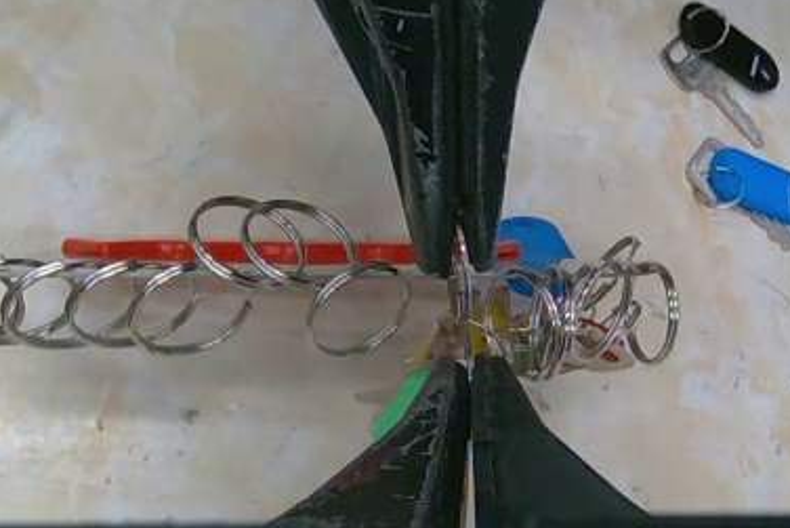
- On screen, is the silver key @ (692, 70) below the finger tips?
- no
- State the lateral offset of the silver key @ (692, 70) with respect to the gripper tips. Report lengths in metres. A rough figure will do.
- 0.08 metres right
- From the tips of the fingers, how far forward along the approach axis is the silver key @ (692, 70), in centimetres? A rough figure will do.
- about 18 centimetres
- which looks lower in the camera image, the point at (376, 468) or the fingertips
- the point at (376, 468)
